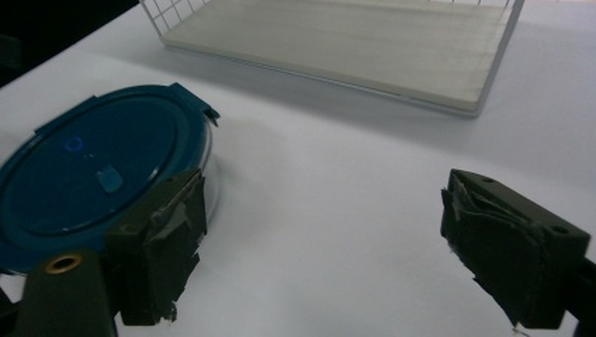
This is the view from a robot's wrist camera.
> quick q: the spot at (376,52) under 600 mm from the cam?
Yes.
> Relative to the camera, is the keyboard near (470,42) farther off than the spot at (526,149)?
I don't see any keyboard in this image.
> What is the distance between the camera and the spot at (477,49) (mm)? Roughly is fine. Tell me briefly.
Approximately 276 mm.
